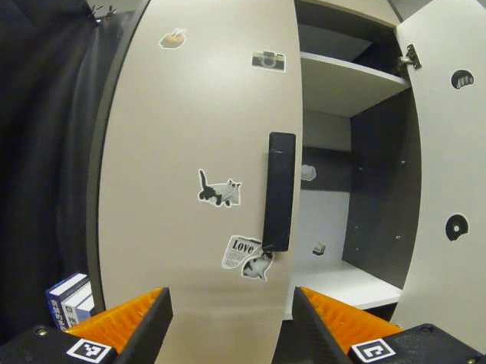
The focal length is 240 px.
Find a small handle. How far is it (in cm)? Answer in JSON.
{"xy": [279, 205], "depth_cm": 24.5}
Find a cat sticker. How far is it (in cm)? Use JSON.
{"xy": [221, 194], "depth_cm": 27.2}
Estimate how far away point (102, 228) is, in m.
0.262
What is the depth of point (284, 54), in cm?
28.3
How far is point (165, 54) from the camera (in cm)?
27.1
